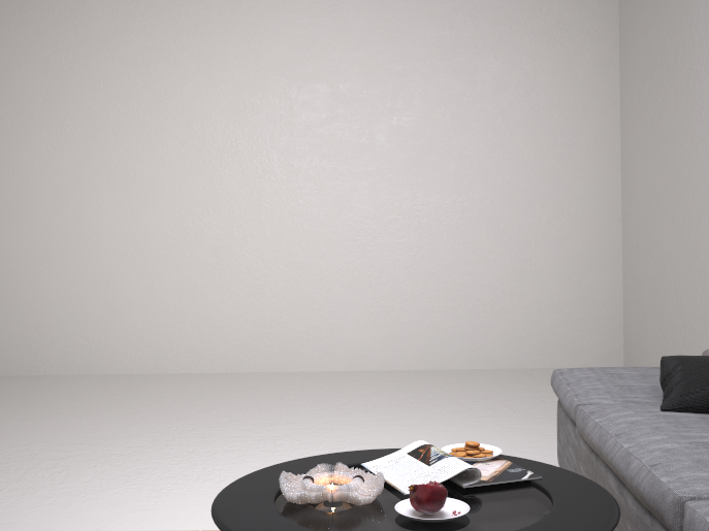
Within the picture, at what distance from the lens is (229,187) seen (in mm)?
6932

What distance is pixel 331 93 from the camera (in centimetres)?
689

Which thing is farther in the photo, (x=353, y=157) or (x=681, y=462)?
(x=353, y=157)

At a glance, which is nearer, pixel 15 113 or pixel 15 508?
pixel 15 508

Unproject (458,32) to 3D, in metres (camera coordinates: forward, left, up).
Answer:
(6.85, -0.78, 1.75)

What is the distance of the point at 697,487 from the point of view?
226 centimetres

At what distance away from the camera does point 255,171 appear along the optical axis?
22.7 ft

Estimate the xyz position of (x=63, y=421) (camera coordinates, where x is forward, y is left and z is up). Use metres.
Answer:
(5.30, 1.69, -0.91)

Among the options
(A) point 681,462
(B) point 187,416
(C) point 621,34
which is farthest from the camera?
(C) point 621,34

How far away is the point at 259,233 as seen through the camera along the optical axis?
694 cm

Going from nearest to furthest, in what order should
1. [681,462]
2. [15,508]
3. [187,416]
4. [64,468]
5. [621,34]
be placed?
[681,462], [15,508], [64,468], [187,416], [621,34]

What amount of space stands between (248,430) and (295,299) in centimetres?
209

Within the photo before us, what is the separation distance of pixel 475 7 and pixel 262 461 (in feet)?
13.3

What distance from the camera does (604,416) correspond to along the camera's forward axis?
307 centimetres

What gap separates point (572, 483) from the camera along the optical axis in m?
2.27

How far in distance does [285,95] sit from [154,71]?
3.35 ft

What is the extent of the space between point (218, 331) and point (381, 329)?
1.25m

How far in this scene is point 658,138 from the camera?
596 cm

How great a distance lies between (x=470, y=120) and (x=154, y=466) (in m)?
3.78

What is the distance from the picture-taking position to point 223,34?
6.88 metres

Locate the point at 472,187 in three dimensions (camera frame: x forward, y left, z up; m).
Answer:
(6.90, -0.88, 0.59)

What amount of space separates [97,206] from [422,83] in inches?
104

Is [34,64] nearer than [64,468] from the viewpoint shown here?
No
